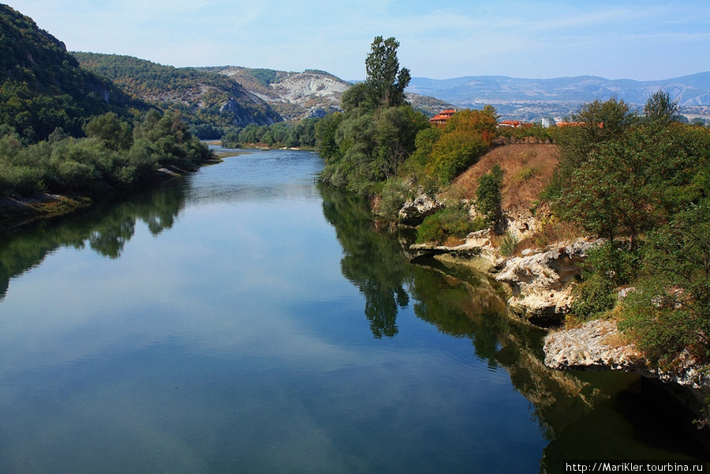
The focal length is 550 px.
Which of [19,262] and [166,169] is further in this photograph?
[166,169]

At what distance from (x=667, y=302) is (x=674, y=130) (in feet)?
36.5

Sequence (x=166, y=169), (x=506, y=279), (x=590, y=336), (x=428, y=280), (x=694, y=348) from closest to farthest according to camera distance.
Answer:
(x=694, y=348), (x=590, y=336), (x=506, y=279), (x=428, y=280), (x=166, y=169)

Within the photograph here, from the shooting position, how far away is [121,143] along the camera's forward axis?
2552 inches

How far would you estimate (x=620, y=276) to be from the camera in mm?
16016

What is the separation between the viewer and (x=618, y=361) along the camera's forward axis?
12.5 m

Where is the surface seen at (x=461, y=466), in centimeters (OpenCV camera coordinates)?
(240, 517, 1249)

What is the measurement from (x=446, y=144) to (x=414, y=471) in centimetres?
2661

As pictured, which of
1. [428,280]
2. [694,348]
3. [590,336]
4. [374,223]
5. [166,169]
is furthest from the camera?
[166,169]

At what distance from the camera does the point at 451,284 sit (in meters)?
25.1

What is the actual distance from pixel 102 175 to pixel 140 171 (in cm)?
919

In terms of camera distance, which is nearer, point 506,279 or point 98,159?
point 506,279

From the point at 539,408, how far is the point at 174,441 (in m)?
9.48

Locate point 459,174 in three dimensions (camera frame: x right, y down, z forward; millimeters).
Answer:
(6475, -3885, 34281)

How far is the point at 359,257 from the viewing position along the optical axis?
101 ft

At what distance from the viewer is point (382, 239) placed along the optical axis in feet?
115

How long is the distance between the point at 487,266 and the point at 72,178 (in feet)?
120

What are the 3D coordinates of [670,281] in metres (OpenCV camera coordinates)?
(6.97, 0.98, 12.21)

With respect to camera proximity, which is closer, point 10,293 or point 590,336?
point 590,336

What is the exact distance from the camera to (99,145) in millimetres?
56438

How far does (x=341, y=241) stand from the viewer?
34688 mm

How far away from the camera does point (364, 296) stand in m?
24.1

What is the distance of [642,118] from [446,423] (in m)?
18.6
